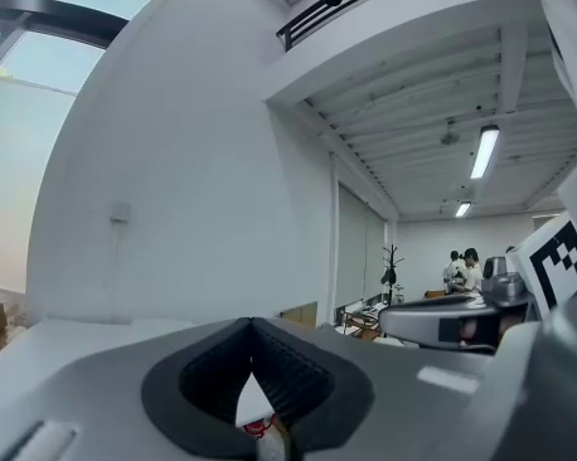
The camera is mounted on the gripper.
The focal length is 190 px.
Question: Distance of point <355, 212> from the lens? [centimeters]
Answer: It's roughly 330.2 cm from the lens.

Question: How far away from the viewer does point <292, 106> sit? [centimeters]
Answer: I'd say 159.0 cm.

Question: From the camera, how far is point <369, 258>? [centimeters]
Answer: About 379.8 cm.

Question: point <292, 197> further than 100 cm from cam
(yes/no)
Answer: Yes.

